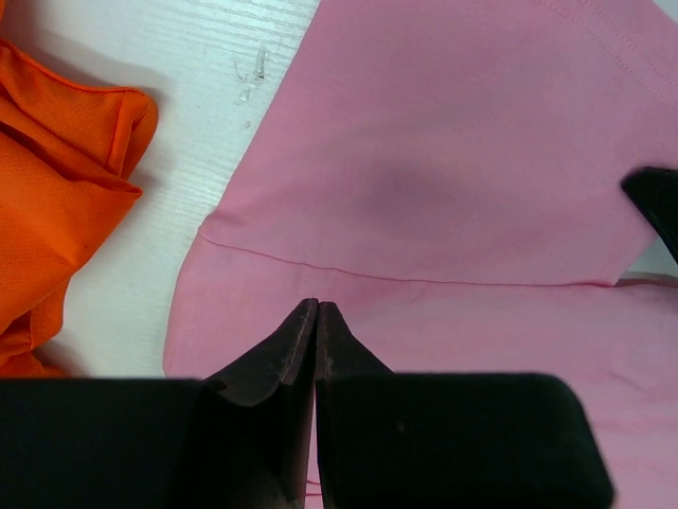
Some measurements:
Which direction and how far sideways to align the fingertips with the orange cloth at (x=64, y=191) (centimeters)? Count right as positive.
-9.8
What forward advance puts the fingertips level with the pink cloth at (x=445, y=139) (centimeters)?
7.6
The pink cloth at (x=445, y=139) left of the gripper?
no
How deep is the orange cloth at (x=64, y=191) relative to the fingertips, in the gripper's pointing direction (centimeters)?
3.7
